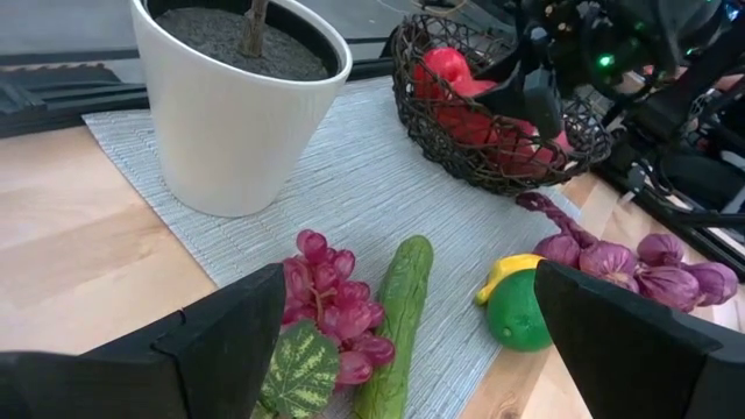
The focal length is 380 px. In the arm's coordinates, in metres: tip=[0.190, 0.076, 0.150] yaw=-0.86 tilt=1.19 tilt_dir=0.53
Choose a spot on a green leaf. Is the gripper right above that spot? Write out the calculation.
Green leaf: pixel (304, 366)
Where the gripper would land: (299, 406)
Error right in the picture ≈ -0.001 m
Error up in the picture ≈ 0.019 m
Picture right, in the arm's axes = (cos(yaw), sin(yaw)) = (cos(-0.86), sin(-0.86)) = (0.652, -0.758)
Picture up, in the arm's axes = (-sin(yaw), cos(yaw)) = (0.758, 0.652)
Move = error right × picture right + error up × picture up = -0.001 × (0.652, -0.758) + 0.019 × (0.758, 0.652) = (0.014, 0.013) m
Target = tip + move = (0.190, 0.076) + (0.014, 0.013) = (0.204, 0.089) m
Length of the move = √(0.014² + 0.013²) = 0.019 m
Lined up (within 0.02 m)? 0.019 < 0.02, so yes
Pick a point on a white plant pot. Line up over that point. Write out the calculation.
White plant pot: pixel (236, 118)
Where the gripper would land: (299, 406)
Error right in the picture ≈ -0.074 m
Error up in the picture ≈ 0.130 m
Picture right, in the arm's axes = (cos(yaw), sin(yaw)) = (cos(-0.86), sin(-0.86)) = (0.652, -0.758)
Picture up, in the arm's axes = (-sin(yaw), cos(yaw)) = (0.758, 0.652)
Move = error right × picture right + error up × picture up = -0.074 × (0.652, -0.758) + 0.130 × (0.758, 0.652) = (0.050, 0.141) m
Target = tip + move = (0.190, 0.076) + (0.050, 0.141) = (0.240, 0.217) m
Length of the move = √(0.050² + 0.141²) = 0.150 m
Lined up already (within 0.02 m)? 0.150 ≥ 0.02, so no
